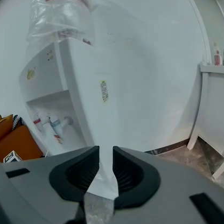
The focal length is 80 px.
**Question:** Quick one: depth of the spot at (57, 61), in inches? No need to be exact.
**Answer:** ~5 in.

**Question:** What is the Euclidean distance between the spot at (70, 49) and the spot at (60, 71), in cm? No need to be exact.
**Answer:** ~5 cm.

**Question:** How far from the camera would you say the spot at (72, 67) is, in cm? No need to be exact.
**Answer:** ~13 cm.

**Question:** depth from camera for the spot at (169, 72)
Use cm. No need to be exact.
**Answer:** ~42 cm.

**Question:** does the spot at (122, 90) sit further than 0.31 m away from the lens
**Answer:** Yes.

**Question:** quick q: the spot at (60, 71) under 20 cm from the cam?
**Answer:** Yes.

